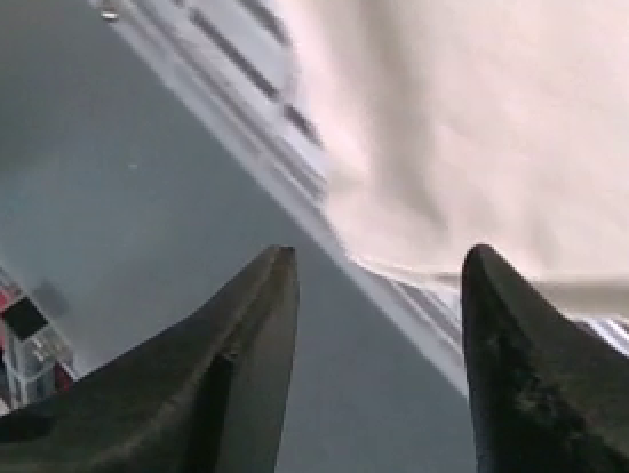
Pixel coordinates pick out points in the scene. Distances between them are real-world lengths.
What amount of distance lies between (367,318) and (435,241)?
12.3 cm

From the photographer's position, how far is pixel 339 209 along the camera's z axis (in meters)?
0.235

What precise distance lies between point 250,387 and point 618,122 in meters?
0.114

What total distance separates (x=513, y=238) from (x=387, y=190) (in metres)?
0.034

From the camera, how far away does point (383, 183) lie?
0.225 meters

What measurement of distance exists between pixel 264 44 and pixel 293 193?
62 millimetres

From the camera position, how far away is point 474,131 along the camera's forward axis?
8.40 inches

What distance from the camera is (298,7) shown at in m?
0.204

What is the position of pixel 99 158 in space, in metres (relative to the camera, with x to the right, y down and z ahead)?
(-0.108, -0.040, 0.465)

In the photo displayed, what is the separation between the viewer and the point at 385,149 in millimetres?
220

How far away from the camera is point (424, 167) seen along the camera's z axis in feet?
0.732

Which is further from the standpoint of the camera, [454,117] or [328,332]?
[328,332]

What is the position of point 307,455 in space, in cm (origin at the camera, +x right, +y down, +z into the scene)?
(-0.2, 11.2, 47.8)

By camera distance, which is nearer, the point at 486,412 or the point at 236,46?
the point at 486,412

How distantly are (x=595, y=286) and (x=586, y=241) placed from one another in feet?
0.040

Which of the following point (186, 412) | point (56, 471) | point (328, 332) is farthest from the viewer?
point (328, 332)

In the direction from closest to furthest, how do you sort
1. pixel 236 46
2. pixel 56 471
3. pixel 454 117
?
pixel 56 471 < pixel 454 117 < pixel 236 46

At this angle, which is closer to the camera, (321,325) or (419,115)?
(419,115)

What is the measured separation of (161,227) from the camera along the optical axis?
45.5 cm

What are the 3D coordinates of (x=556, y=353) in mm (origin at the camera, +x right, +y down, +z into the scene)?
(26, 12, 95)

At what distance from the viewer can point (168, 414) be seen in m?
0.080

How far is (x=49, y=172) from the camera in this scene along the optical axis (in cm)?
53.7

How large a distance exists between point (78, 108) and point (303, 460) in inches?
8.42
